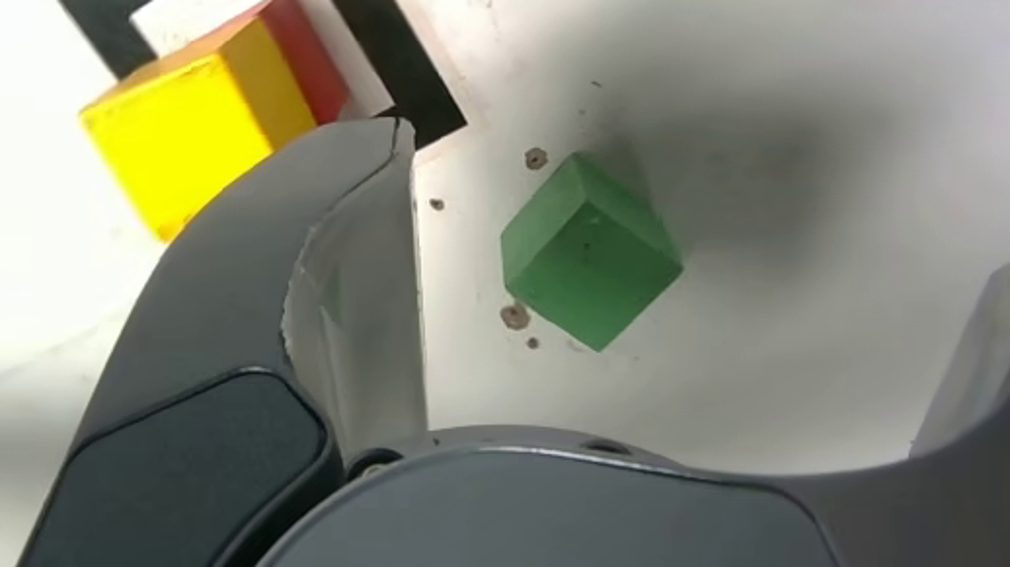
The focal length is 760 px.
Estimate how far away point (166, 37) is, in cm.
25.5
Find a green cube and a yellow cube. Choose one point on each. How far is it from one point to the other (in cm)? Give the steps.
Green cube: pixel (589, 256), depth: about 23.2 cm
Yellow cube: pixel (186, 123), depth: about 17.9 cm
Gap in the image plane: about 11.3 cm
Depth gap = 23.2 - 17.9 = 5.3 cm
Distance = sqrt(gap in the image plane^2 + depth gap^2) = sqrt(11.3^2 + 5.3^2) = 12.5 cm
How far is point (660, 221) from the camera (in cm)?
26.2
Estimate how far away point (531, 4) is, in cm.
24.1
